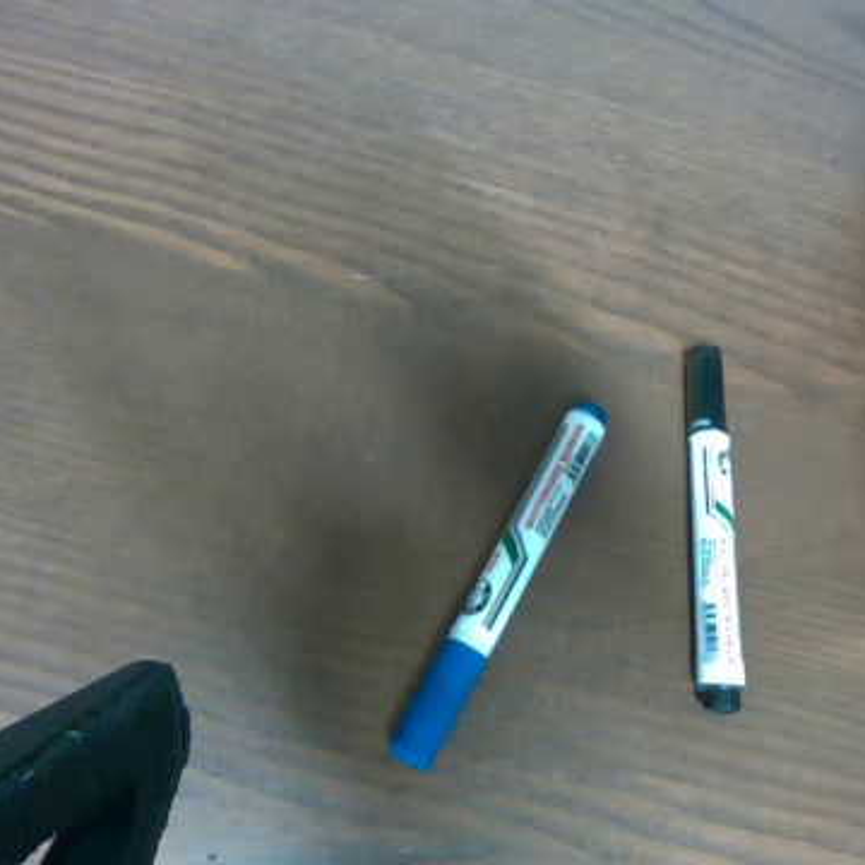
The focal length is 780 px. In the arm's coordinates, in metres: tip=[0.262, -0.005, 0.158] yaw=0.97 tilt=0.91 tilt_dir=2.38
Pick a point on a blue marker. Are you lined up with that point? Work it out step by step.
Blue marker: at (455, 671)
Spot straight below the gripper: (427, 761)
Gap right in the image ≈ 0.007 m
Gap up in the image ≈ 0.027 m
Image right, in the arm's axes = (cos(yaw), sin(yaw)) = (cos(0.97), sin(0.97)) = (0.565, 0.825)
Image up, in the arm's axes = (-sin(yaw), cos(yaw)) = (-0.825, 0.565)
Move = gap right × image right + gap up × image up = 0.007 × (0.565, 0.825) + 0.027 × (-0.825, 0.565) = (-0.018, 0.021) m
Target = tip + move = (0.262, -0.005) + (-0.018, 0.021) = (0.244, 0.016) m
Distance to move = √((-0.018)² + 0.021²) = 0.028 m
Lined up (within 0.02 m)? 0.028 ≥ 0.02, so no
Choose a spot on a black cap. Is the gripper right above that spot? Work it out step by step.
Black cap: at (702, 359)
Spot straight below the gripper: (427, 761)
Gap right in the image ≈ 0.100 m
Gap up in the image ≈ 0.152 m
Image right, in the arm's axes = (cos(yaw), sin(yaw)) = (cos(0.97), sin(0.97)) = (0.565, 0.825)
Image up, in the arm's axes = (-sin(yaw), cos(yaw)) = (-0.825, 0.565)
Move = gap right × image right + gap up × image up = 0.100 × (0.565, 0.825) + 0.152 × (-0.825, 0.565) = (-0.069, 0.168) m
Target = tip + move = (0.262, -0.005) + (-0.069, 0.168) = (0.193, 0.163) m
Distance to move = √((-0.069)² + 0.168²) = 0.182 m
Lined up (within 0.02 m)? 0.182 ≥ 0.02, so no
